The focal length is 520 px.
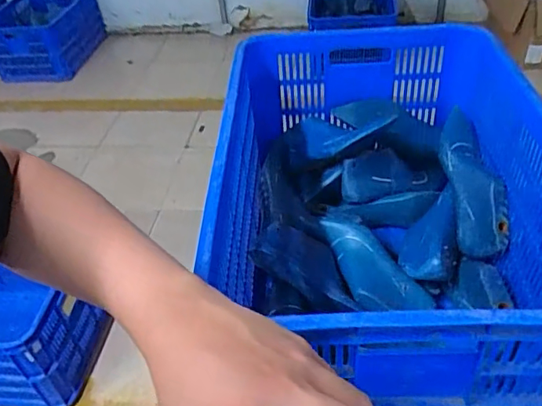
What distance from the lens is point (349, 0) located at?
8.342ft

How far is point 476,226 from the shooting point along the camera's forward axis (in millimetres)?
798

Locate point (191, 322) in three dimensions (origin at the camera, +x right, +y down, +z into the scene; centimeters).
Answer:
(-4.8, 7.3, 31.9)

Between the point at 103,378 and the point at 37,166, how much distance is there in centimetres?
117.2

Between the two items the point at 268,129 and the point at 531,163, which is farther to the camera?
the point at 268,129

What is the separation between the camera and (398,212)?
910mm

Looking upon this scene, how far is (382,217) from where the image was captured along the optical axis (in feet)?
3.040

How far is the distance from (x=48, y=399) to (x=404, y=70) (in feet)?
3.804

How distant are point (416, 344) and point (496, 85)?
1.717ft

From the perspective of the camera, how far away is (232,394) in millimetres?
284

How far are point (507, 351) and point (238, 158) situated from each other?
423mm

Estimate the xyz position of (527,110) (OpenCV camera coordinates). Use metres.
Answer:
(0.374, -0.136, 0.754)

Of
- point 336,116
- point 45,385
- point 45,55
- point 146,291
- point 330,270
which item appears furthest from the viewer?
point 45,55

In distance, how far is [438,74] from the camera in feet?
3.029

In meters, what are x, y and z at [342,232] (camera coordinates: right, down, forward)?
(0.114, 0.047, 0.834)

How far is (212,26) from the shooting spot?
2.748 metres

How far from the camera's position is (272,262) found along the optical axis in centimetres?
78.2

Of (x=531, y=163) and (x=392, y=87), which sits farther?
(x=392, y=87)

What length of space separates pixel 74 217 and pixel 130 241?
6.2cm

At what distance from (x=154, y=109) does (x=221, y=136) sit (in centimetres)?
174.0

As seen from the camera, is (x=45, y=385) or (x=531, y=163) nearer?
(x=531, y=163)

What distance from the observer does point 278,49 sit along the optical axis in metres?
0.891

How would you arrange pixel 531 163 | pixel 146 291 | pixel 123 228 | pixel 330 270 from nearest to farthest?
1. pixel 146 291
2. pixel 123 228
3. pixel 531 163
4. pixel 330 270
